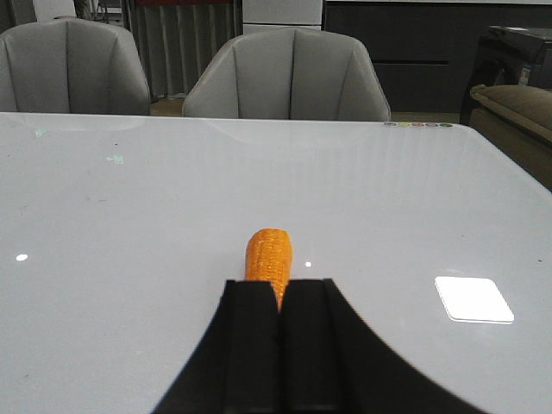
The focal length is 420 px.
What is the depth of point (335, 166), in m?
0.67
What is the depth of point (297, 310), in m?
0.10
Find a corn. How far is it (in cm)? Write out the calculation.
Position in the image: (268, 255)
Endpoints: (245, 264), (290, 270)
Size in pixels = sqrt((290 - 245)^2 + (270 - 264)^2) = 45 px
True size ≈ 3.9 cm
Distance = focal length * true size / size in pixels = 420 * 3.9 / 45 = 36.4 cm
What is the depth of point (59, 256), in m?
0.44
